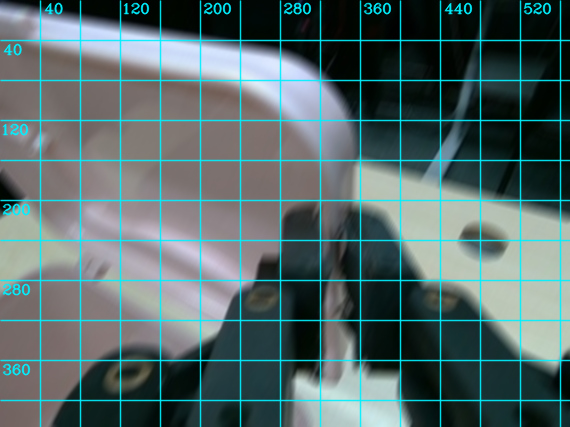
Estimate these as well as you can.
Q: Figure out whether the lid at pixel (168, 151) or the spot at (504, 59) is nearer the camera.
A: The lid at pixel (168, 151).
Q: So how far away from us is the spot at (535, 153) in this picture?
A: About 63.1 inches.
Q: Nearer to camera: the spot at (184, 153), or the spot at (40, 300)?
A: The spot at (184, 153).
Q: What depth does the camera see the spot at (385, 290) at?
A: About 3.0 inches.
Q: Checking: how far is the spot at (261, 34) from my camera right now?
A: About 59.3 inches.
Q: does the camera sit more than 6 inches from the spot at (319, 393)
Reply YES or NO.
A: YES.
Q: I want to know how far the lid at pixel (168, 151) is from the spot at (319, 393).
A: About 9.3 inches.
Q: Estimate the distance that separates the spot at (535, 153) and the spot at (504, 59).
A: About 17.8 inches.
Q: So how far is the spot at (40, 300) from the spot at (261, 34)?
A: About 57.3 inches.
